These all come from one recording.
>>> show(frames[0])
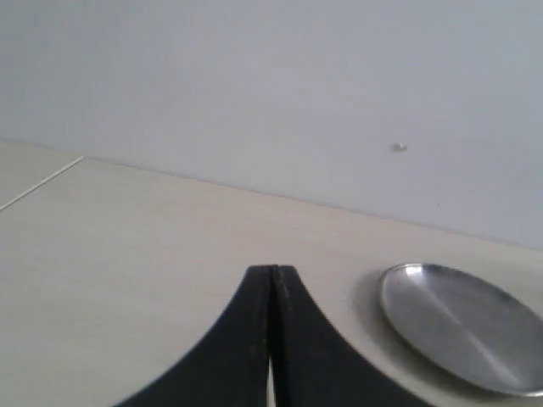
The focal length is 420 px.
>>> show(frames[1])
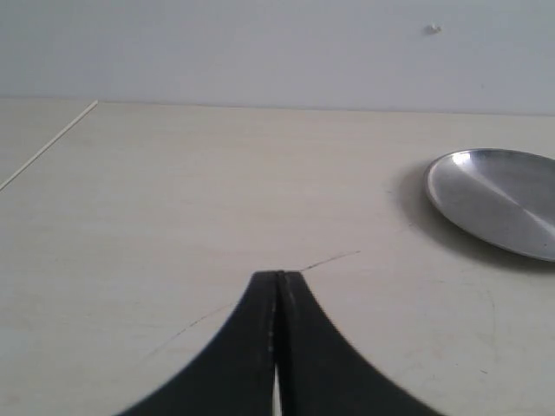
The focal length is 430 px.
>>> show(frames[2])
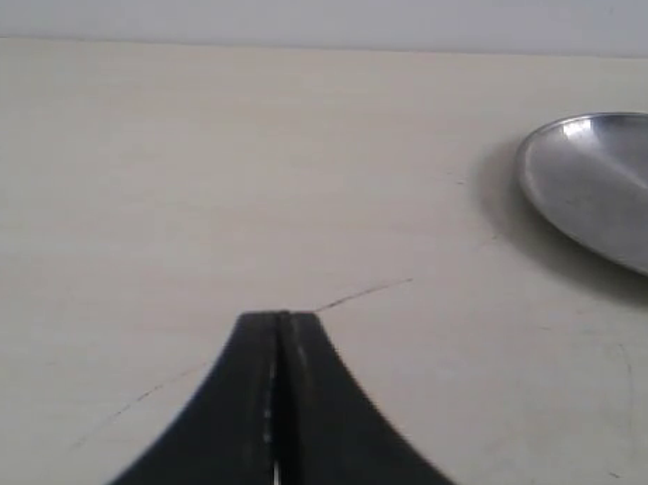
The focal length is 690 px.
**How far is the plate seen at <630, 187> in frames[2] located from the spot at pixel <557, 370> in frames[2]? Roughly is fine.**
roughly 19 centimeters

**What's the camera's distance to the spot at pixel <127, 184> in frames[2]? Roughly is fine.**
roughly 47 centimeters

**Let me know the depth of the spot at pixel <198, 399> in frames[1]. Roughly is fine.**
roughly 6 centimeters

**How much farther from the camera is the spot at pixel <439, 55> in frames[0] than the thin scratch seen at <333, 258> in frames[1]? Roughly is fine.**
21 centimeters

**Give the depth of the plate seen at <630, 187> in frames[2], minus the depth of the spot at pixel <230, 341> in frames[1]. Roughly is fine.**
41 centimeters

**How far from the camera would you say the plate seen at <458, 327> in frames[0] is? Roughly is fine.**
roughly 48 centimeters

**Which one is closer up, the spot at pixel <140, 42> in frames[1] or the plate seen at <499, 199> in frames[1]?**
the plate seen at <499, 199> in frames[1]

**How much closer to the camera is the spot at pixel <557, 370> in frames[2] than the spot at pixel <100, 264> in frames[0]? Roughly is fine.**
10 centimeters

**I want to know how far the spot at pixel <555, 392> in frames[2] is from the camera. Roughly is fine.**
roughly 35 centimeters

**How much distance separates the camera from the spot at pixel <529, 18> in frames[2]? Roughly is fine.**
roughly 65 centimeters

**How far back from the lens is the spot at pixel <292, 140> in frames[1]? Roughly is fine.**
roughly 59 centimeters

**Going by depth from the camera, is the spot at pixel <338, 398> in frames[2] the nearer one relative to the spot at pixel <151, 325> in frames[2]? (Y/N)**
Y

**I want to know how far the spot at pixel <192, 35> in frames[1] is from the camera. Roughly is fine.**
roughly 63 centimeters

